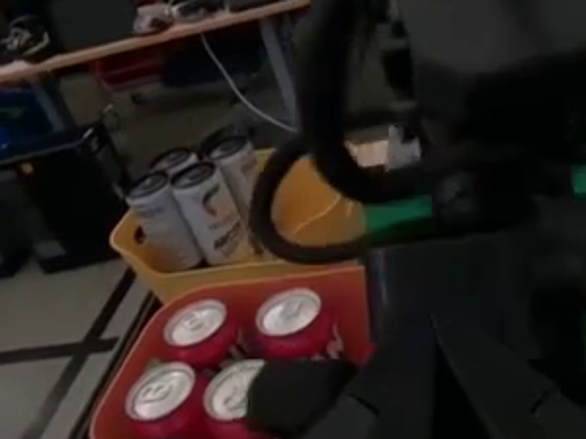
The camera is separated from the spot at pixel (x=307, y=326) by 20in.
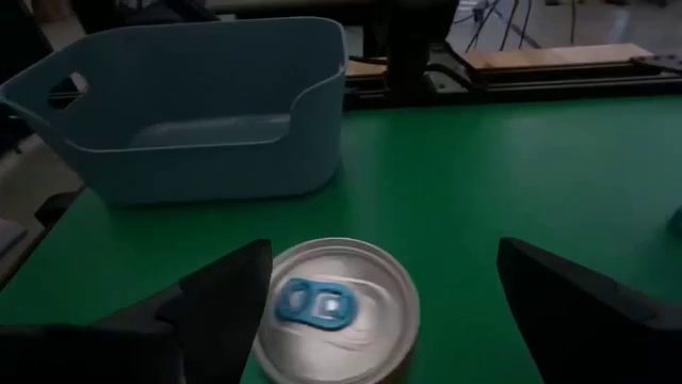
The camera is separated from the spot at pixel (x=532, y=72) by 20in.
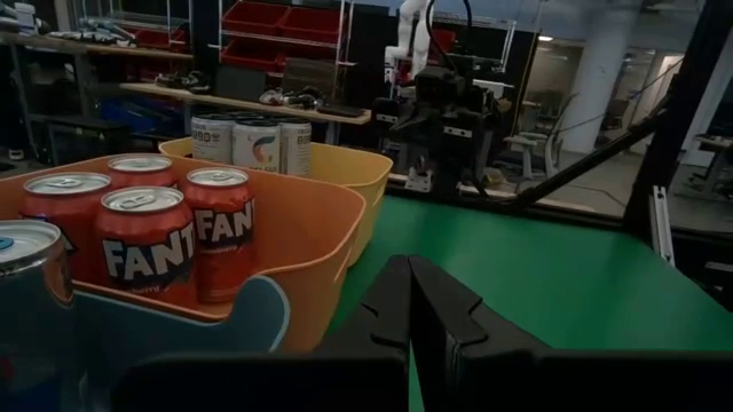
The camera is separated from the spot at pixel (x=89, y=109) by 115in.
